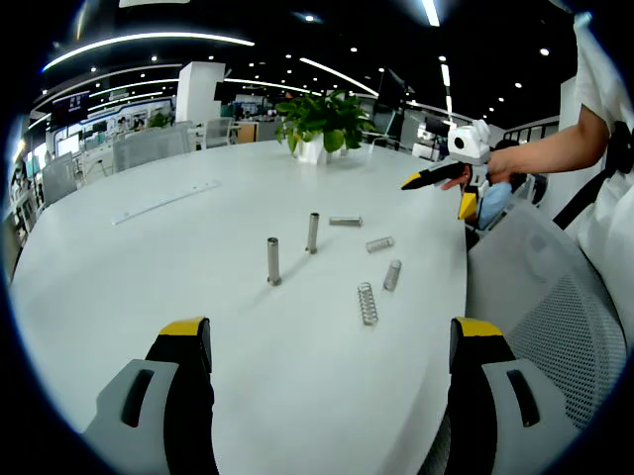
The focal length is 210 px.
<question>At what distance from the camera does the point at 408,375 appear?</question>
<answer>15 centimetres</answer>
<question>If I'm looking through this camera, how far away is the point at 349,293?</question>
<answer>23 centimetres</answer>
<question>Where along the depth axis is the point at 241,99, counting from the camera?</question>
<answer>504 centimetres</answer>
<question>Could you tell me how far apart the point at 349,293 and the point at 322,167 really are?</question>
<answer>57 centimetres</answer>
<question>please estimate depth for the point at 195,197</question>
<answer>40 centimetres</answer>
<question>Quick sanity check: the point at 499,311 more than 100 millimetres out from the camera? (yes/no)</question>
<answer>yes</answer>
